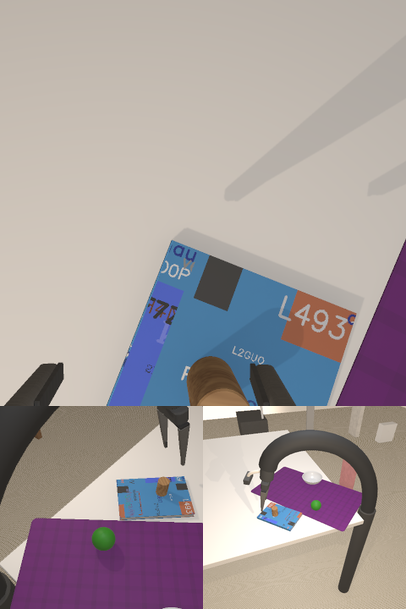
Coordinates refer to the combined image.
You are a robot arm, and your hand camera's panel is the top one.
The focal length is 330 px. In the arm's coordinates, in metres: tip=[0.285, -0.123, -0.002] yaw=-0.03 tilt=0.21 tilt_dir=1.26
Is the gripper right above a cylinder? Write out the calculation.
Cylinder: pixel (213, 384)
Where the gripper would land: (159, 313)
Gap right in the picture: about 0.030 m
Gap up in the picture: about -0.028 m
Picture right, in the arm's axes = (cos(yaw), sin(yaw)) = (cos(-0.03), sin(-0.03)) = (1.000, -0.030)
Picture up, in the arm's axes = (-sin(yaw), cos(yaw)) = (0.030, 1.000)
Move = gap right * picture right + gap up * picture up = 0.030 * (1.000, -0.030) + (-0.028) * (0.030, 1.000) = (0.029, -0.029) m
Goal = tip + move = (0.285, -0.123) + (0.029, -0.029) = (0.314, -0.152) m
Distance to move = sqrt(0.029^2 + (-0.029)^2) = 0.041 m
Lined up (within 0.02 m)? 0.041 >= 0.02, so no
